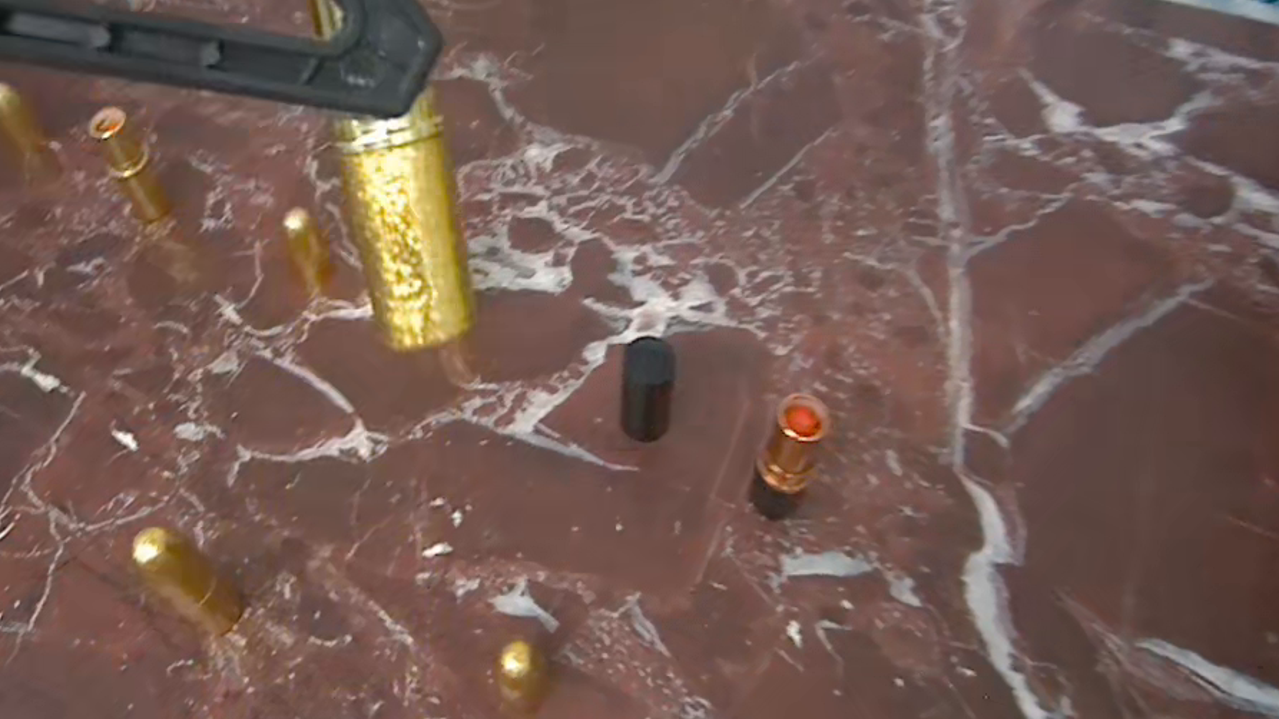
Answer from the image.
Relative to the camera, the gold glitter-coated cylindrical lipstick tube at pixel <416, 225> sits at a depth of 16 cm.
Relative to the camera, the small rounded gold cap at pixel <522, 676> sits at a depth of 32 cm.
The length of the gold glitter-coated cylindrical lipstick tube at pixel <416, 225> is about 4 cm.
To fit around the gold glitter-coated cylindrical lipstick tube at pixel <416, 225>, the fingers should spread 2 cm.
